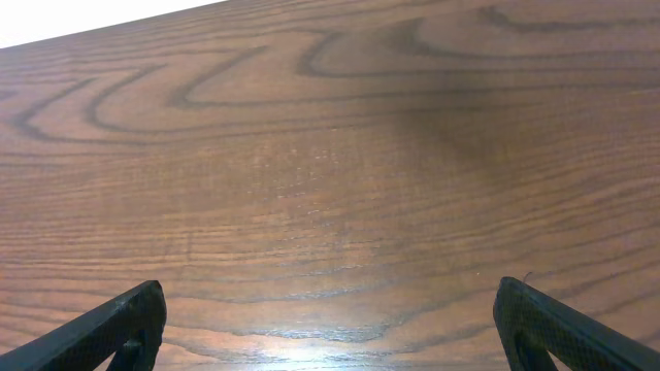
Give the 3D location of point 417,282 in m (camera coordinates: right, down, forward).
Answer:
(0.070, 0.077, 0.260)

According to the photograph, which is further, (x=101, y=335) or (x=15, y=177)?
(x=15, y=177)

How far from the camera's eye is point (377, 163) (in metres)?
0.285

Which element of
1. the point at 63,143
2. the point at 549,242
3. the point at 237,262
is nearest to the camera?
the point at 549,242

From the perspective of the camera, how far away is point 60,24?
38.6 centimetres

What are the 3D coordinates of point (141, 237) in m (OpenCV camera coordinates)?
(-0.176, 0.051, 0.317)

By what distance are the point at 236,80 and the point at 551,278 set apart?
31.8cm

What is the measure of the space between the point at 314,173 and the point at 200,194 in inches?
4.34

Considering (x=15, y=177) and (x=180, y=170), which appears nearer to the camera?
(x=180, y=170)

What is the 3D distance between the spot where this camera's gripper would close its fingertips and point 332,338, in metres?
0.191

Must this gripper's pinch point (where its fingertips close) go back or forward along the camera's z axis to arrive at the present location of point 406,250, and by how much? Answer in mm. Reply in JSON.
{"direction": "forward", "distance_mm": 172}

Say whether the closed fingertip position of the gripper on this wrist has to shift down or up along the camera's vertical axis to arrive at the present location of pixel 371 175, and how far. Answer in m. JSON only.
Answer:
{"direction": "up", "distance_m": 0.042}

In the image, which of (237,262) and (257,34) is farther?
(257,34)

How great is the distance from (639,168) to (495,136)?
0.102 meters

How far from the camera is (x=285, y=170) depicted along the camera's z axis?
30.1 centimetres

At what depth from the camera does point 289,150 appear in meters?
0.304

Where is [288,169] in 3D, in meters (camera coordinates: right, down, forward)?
(-0.035, -0.013, 0.301)

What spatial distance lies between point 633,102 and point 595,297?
0.151 metres

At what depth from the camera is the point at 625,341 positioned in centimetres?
6.1

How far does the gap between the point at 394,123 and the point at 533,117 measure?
0.110 metres

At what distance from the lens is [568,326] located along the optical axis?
68mm

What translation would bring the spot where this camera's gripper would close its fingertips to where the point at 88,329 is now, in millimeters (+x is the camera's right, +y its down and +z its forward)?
(-48, -6, -28)

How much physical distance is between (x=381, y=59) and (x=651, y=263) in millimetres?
255

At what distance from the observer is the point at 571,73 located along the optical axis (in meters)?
0.268

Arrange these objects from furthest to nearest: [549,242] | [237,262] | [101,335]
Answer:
1. [237,262]
2. [549,242]
3. [101,335]

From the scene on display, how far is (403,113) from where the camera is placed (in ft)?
0.950

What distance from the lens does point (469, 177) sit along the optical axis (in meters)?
0.268
